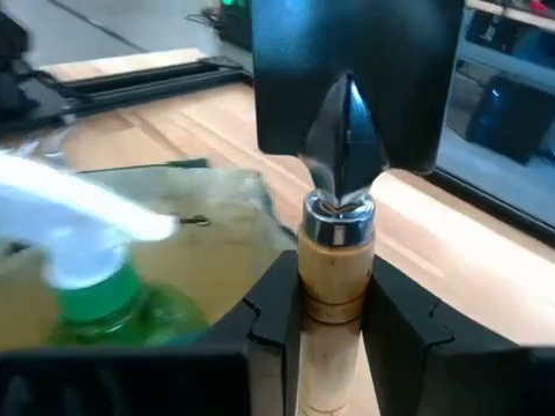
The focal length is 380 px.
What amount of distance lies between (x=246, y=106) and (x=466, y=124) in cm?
280.5

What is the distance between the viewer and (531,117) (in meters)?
2.498

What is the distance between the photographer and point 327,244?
0.080m

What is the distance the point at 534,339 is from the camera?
32.2cm

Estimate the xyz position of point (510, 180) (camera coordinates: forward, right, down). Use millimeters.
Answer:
(2431, 1569, -183)

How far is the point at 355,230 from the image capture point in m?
0.079

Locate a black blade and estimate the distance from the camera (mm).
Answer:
(345, 81), 69 mm

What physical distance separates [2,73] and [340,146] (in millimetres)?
504

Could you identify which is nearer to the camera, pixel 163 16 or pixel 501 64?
pixel 501 64

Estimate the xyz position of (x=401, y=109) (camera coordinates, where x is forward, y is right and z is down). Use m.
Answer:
(0.071, 0.024, -0.019)

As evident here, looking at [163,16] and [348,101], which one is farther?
[163,16]

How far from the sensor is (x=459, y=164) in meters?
2.506

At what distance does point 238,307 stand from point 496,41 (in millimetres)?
3286

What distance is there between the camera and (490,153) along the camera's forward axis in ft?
8.863

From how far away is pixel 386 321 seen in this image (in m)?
0.078

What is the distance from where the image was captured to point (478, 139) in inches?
108.73

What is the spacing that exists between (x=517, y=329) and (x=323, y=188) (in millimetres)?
345

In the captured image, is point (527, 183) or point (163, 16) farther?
point (163, 16)
